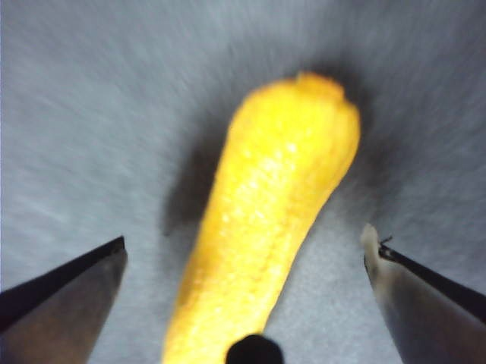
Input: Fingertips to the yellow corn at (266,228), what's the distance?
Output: 1.8 cm
